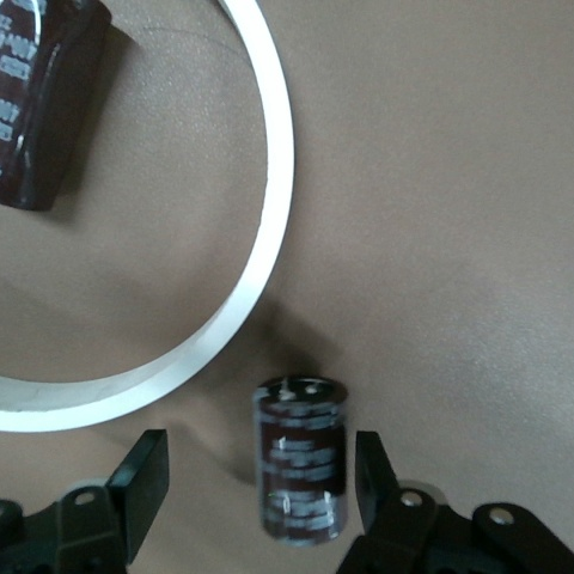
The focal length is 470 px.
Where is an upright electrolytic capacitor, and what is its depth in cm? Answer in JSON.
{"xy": [303, 457], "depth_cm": 14.1}
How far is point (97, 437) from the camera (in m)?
0.165
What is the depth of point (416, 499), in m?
0.112
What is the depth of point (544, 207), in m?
0.154
